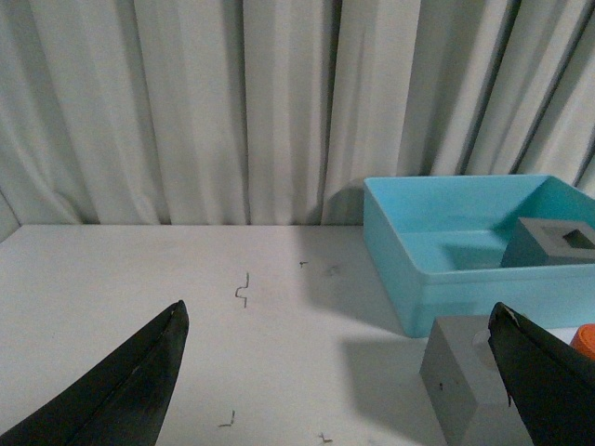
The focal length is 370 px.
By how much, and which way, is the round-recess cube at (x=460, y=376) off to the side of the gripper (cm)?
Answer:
12.3 centimetres right
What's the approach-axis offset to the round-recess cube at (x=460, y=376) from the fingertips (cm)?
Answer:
11.9 centimetres
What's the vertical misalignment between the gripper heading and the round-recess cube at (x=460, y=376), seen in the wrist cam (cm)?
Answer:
18.2 centimetres down
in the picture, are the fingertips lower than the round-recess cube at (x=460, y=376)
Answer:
no
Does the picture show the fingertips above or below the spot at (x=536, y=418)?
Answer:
above
